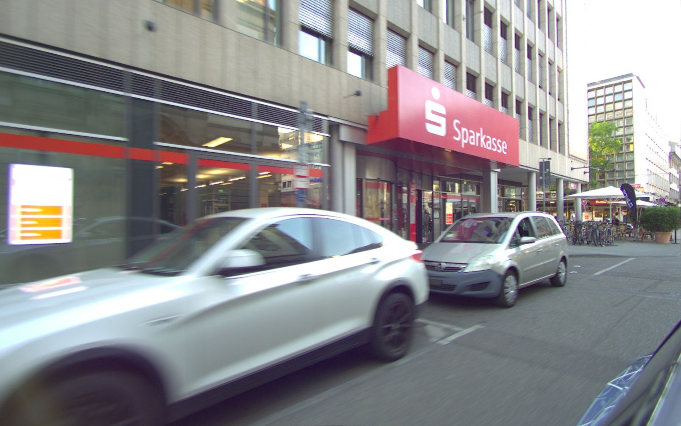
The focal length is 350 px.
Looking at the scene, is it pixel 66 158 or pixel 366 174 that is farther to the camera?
pixel 366 174

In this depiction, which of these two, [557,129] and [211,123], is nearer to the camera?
[211,123]

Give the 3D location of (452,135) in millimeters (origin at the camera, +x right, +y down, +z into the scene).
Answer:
(3775, -2307, 11464)

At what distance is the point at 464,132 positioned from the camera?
1197 cm

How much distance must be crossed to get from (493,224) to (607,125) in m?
42.4

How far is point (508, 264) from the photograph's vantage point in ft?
19.1

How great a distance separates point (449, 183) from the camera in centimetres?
2419

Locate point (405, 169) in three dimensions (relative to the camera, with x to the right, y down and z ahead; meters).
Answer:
(3.30, -1.78, 16.72)

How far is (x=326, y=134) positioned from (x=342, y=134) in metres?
0.68

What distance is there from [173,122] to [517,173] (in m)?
20.6

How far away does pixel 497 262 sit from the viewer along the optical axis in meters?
5.76

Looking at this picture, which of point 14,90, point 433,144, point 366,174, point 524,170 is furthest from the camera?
point 524,170

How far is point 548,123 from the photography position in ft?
69.8

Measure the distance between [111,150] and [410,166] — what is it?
1171 cm

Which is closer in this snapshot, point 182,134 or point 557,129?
point 182,134

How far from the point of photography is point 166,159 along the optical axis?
6811 mm

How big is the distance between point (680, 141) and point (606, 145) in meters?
42.4

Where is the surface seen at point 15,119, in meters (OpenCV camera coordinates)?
(-5.32, -1.42, 5.84)

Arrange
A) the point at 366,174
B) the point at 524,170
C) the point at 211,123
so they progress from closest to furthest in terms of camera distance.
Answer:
the point at 211,123 → the point at 366,174 → the point at 524,170

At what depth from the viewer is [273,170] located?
27.6 feet

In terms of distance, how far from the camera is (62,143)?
576 centimetres

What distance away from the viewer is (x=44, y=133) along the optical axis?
223 inches

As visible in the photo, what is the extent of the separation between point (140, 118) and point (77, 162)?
1.34 m
